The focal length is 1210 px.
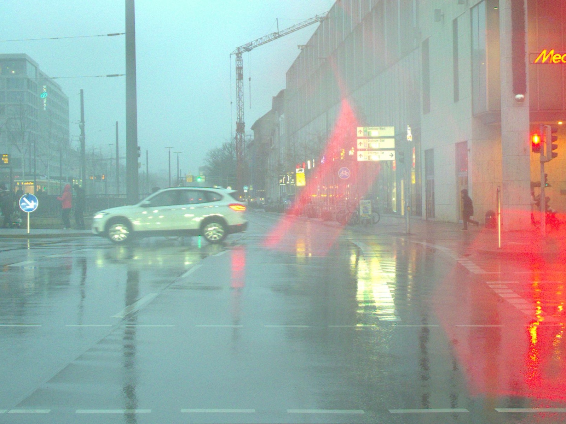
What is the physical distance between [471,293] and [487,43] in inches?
453

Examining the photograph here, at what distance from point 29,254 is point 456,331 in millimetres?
23939

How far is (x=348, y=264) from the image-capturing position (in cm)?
5708

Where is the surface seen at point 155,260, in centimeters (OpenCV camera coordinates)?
(-358, 136, 3398)

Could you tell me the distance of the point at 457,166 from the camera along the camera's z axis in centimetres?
5637

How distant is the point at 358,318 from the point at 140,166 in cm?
1582

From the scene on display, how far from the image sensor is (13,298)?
1539 inches

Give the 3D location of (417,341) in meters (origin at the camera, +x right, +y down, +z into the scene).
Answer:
(6.24, 6.00, 56.40)

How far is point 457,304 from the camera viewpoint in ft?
185

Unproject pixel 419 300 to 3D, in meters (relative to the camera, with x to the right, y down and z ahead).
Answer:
(6.34, 4.12, 56.64)

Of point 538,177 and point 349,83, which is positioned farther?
point 349,83

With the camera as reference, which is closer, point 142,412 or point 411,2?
point 142,412

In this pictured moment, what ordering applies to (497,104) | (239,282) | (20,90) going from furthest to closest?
(497,104)
(20,90)
(239,282)

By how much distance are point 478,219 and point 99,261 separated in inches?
601

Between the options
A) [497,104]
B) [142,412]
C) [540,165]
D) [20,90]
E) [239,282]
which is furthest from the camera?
[497,104]

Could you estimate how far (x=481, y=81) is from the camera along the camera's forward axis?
167ft

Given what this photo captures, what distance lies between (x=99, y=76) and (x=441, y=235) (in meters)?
22.4

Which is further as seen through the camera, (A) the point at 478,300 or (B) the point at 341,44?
(B) the point at 341,44

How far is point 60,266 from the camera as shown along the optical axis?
39468mm

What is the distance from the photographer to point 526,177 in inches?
1777

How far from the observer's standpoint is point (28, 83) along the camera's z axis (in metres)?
39.1

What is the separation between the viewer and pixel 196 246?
34048mm

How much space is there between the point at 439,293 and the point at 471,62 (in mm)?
10973
